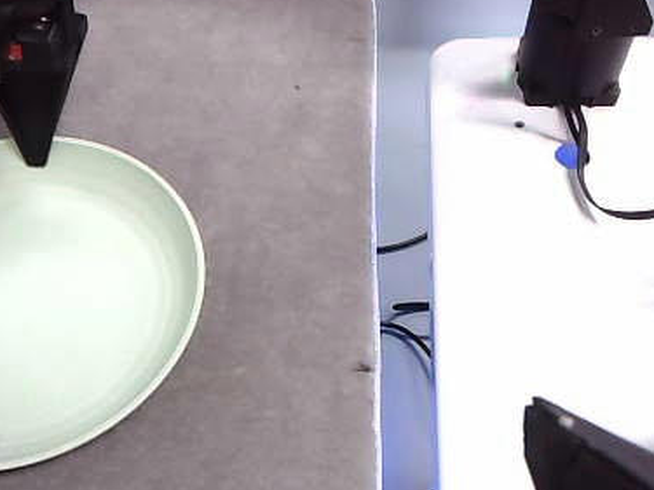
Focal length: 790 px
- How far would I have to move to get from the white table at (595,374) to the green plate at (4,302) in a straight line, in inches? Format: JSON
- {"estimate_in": 12.0}
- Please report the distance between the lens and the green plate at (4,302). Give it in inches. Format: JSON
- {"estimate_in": 16.2}
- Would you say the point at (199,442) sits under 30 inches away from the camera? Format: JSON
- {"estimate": true}
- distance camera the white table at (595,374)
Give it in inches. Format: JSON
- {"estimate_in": 15.6}
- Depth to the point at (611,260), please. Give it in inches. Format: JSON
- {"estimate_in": 17.1}
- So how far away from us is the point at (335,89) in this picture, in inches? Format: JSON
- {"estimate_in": 20.0}
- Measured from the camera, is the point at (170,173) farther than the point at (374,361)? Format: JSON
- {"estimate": true}
